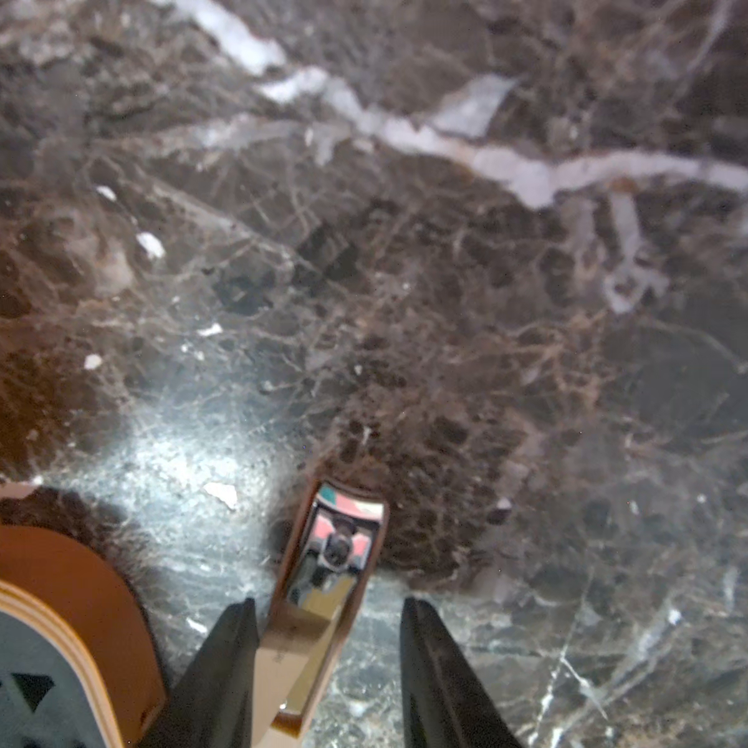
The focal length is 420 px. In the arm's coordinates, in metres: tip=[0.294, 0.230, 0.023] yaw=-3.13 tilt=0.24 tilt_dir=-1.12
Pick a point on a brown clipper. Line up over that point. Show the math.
Brown clipper: pixel (335, 550)
Spot straight below the gripper: (330, 607)
Offset right in the picture ≈ 0.000 m
Offset up in the picture ≈ 0.013 m
Picture right, in the arm's axes = (cos(yaw), sin(yaw)) = (cos(-3.13), sin(-3.13)) = (-1.000, -0.012)
Picture up, in the arm's axes = (-sin(yaw), cos(yaw)) = (0.012, -1.000)
Move = offset right * picture right + offset up * picture up = 0.000 * (-1.000, -0.012) + 0.013 * (0.012, -1.000) = (0.000, -0.013) m
Target = tip + move = (0.294, 0.230) + (0.000, -0.013) = (0.294, 0.217) m
Length of the move = sqrt(0.000^2 + (-0.013)^2) = 0.013 m
Lined up before moving (within 0.02 m)? 0.013 < 0.02, so yes
